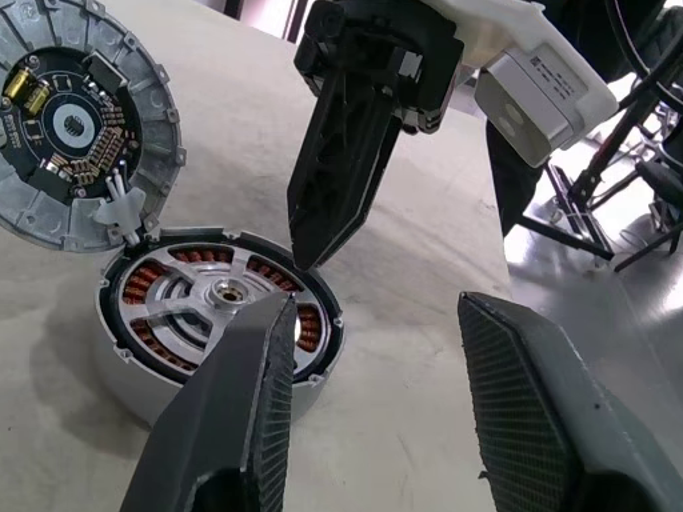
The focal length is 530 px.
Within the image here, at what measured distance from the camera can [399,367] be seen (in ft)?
0.82

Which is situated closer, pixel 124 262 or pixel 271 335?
pixel 271 335

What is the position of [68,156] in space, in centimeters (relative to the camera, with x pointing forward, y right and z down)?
(18.3, -9.6, -3.5)

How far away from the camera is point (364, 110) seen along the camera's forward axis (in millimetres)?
212

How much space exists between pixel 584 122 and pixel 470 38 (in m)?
0.05

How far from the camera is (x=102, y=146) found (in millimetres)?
195

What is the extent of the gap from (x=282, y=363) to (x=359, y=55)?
14.9 cm

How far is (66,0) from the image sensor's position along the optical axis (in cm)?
17.7

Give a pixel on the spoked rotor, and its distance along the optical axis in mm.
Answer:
(214, 296), 195 mm

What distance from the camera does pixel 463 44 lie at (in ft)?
0.66

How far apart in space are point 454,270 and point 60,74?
0.25 meters

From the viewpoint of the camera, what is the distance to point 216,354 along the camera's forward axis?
78 mm

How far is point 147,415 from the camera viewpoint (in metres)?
0.17

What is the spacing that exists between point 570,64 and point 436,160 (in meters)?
0.31

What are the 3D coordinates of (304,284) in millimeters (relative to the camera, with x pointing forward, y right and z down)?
(226, -15, 13)

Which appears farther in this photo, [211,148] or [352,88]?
[211,148]

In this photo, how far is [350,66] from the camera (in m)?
0.20
